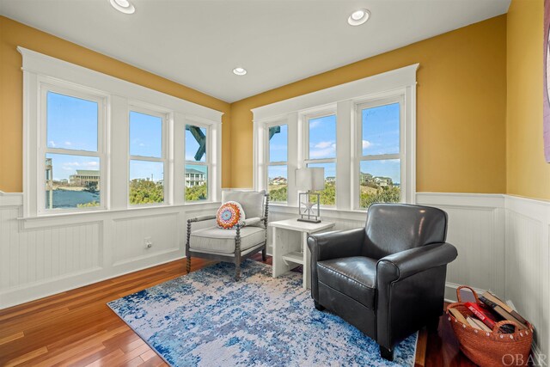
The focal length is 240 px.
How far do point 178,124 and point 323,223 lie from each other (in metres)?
2.45

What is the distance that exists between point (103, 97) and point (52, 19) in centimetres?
80

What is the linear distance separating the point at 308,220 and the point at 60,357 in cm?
235

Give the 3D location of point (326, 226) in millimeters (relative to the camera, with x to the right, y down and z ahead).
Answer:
(590, 488, 2754)

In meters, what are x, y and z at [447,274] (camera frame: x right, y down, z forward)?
(1.67, 0.88, 2.35)

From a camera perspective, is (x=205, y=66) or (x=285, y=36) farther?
(x=205, y=66)

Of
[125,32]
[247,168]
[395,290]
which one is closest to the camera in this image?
[395,290]

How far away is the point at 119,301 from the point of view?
2.24 m

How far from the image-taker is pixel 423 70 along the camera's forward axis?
246 centimetres

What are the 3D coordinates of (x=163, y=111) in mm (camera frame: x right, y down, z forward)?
(-1549, -1005, 3377)

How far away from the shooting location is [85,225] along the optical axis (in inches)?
103

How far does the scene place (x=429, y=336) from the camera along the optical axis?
69.2 inches

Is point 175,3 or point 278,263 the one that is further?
point 278,263

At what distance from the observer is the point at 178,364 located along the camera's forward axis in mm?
1488

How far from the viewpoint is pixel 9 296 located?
215cm

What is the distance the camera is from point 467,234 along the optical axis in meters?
2.25

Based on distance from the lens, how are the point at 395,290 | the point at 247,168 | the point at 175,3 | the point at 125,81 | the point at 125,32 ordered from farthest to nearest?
the point at 247,168, the point at 125,81, the point at 125,32, the point at 175,3, the point at 395,290

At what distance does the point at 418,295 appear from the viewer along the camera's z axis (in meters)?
1.62

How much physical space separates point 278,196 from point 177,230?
1563mm

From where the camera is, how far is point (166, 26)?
7.29 feet

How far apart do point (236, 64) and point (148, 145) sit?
1.60 m

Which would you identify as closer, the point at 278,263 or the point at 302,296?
the point at 302,296

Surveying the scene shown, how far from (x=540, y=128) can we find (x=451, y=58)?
1.20 m
